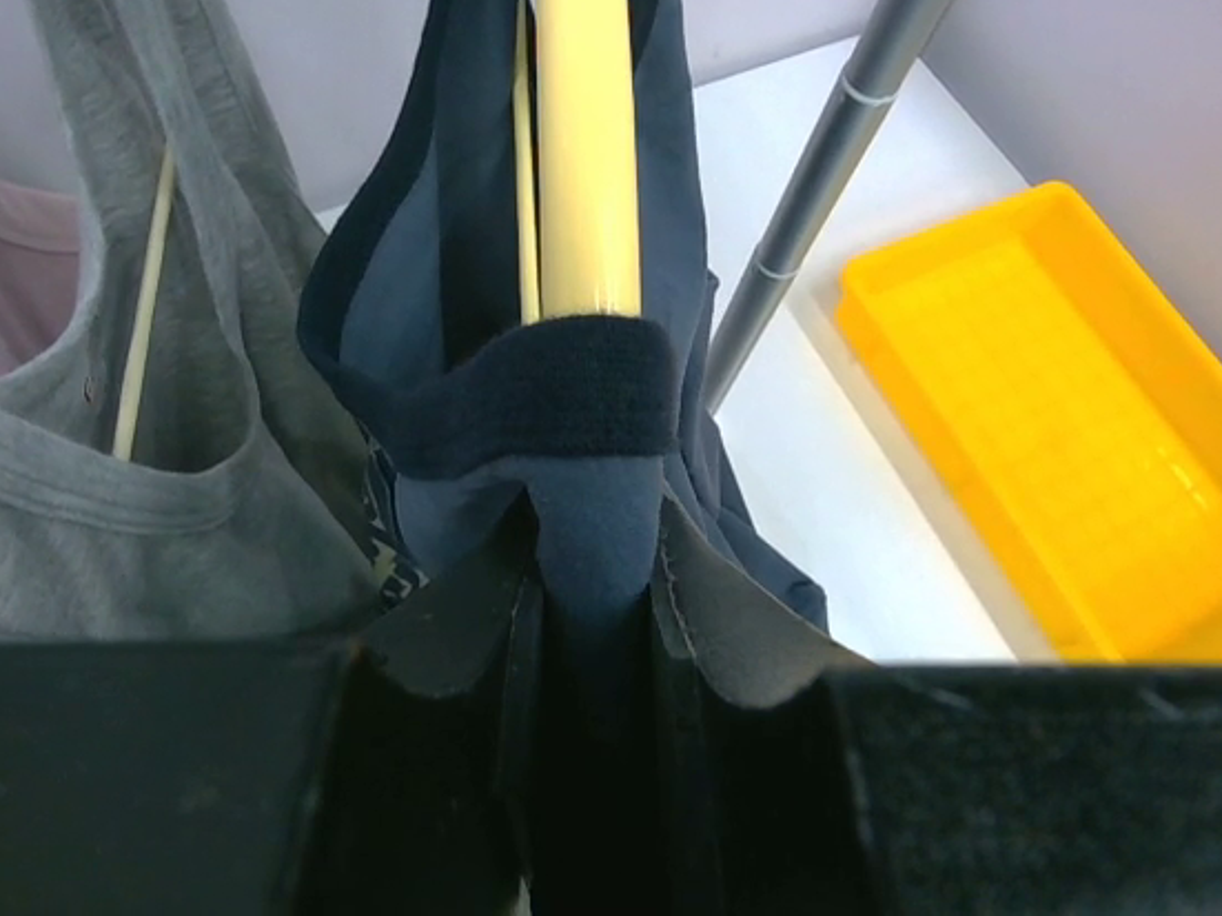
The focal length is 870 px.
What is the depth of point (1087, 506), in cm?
66.8
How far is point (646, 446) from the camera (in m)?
0.095
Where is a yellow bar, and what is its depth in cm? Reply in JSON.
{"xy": [588, 211], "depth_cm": 9.8}
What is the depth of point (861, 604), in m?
0.611
